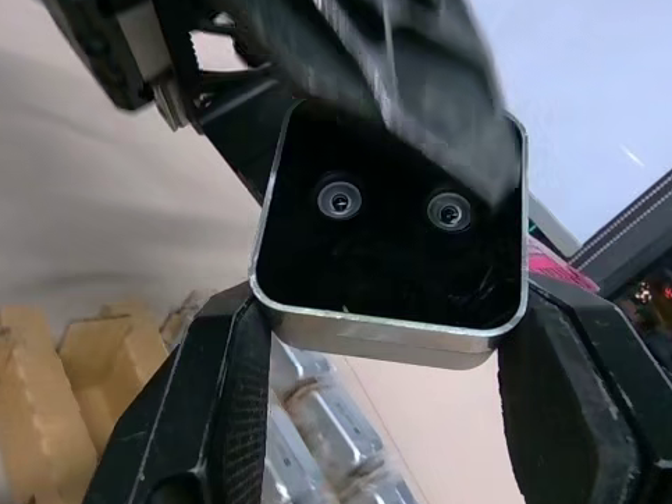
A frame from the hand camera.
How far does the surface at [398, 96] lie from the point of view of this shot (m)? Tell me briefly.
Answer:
The range from the camera to the surface at [398, 96] is 0.074 metres.
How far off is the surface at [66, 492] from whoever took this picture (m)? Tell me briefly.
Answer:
The surface at [66, 492] lies at roughly 0.156 metres from the camera.
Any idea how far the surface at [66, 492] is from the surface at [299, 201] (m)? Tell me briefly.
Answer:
The surface at [299, 201] lies at a distance from the surface at [66, 492] of about 0.123 metres.
